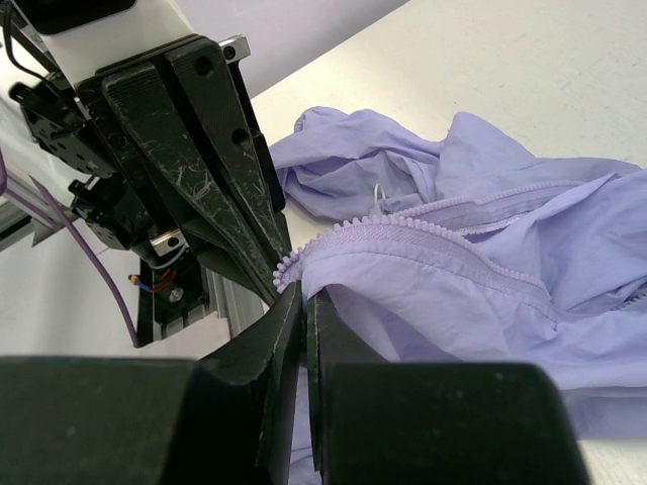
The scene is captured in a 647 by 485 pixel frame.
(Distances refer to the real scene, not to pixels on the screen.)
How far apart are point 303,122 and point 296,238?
6.23 inches

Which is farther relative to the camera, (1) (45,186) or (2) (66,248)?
(2) (66,248)

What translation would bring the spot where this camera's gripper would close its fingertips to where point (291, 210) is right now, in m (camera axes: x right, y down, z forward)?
(-0.032, -0.062, 0.323)

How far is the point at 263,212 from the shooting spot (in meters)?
0.17

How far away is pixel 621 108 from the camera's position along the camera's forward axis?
0.36m

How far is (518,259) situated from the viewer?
0.22 meters

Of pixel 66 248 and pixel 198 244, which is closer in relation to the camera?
pixel 198 244

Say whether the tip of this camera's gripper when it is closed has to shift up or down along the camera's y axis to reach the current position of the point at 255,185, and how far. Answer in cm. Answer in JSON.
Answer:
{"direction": "up", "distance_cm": 4.4}

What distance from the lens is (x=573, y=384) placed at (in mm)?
200

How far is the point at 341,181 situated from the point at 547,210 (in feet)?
0.76

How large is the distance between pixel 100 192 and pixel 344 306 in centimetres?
34.7

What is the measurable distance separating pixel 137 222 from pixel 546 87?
45.7cm

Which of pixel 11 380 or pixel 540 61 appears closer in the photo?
pixel 11 380

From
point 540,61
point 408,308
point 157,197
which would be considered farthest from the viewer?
point 540,61

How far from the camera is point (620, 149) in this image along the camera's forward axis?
338 millimetres

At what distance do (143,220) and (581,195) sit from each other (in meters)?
0.39

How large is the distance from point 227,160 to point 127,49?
6.2 centimetres

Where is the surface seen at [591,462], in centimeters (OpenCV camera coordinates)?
(15.6, 12.5, 22.8)

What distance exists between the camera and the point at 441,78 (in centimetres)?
50.3

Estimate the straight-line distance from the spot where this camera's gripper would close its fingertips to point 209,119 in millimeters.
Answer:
88

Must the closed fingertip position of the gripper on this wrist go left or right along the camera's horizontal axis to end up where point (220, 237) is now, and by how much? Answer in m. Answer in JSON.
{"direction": "left", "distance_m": 0.043}

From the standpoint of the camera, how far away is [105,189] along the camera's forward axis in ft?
1.29

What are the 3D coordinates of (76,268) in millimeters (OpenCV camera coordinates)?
(-390, 31, 618)

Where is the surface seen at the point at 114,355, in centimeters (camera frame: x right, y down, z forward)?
(-24.6, 12.5, 46.2)

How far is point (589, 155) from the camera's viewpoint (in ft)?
1.14

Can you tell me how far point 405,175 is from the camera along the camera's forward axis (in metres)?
0.38

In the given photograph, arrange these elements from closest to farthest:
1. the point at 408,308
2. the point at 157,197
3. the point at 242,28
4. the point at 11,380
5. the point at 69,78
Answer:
the point at 11,380 → the point at 408,308 → the point at 69,78 → the point at 157,197 → the point at 242,28
